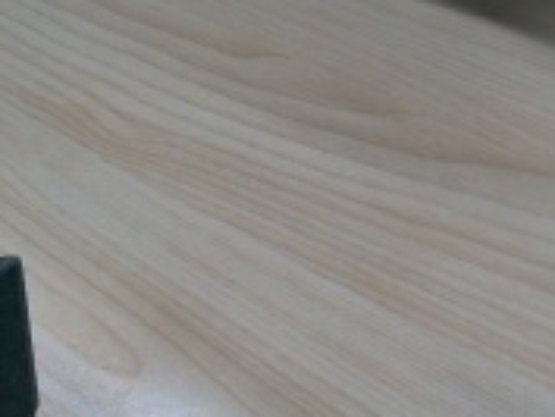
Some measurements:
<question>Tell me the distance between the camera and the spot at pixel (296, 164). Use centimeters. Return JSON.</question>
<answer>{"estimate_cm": 17.5}</answer>
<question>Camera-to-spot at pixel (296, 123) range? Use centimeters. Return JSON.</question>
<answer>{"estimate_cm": 18.9}</answer>
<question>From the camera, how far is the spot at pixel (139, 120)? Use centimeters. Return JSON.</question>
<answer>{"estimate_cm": 18.1}</answer>
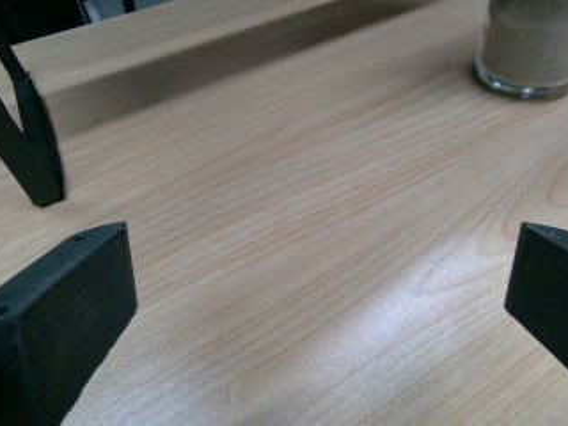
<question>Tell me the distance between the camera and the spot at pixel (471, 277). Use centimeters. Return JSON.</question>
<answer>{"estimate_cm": 10.6}</answer>
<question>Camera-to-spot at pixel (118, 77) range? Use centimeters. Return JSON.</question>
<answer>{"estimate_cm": 21.2}</answer>
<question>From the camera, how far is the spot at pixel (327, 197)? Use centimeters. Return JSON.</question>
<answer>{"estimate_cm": 13.3}</answer>
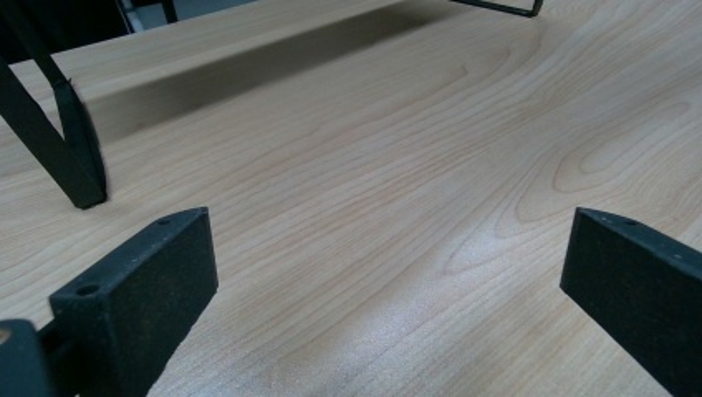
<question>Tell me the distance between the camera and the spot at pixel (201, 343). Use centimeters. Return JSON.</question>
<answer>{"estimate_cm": 9.5}</answer>
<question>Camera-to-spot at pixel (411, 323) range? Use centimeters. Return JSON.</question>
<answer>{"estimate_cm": 9.6}</answer>
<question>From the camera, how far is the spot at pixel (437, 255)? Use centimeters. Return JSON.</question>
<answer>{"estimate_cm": 11.2}</answer>
